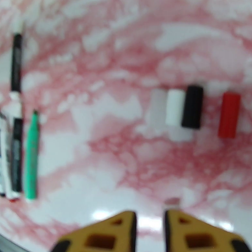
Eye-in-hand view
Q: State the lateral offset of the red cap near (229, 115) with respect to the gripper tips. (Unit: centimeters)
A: Should be 6.2 centimetres to the right.
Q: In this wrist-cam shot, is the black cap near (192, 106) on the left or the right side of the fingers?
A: Looks like right.
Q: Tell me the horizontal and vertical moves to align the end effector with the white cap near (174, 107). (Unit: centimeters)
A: It needs 1.8 centimetres to the right and 0.3 centimetres up.
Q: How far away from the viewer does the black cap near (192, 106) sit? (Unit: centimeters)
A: 18.2 centimetres.
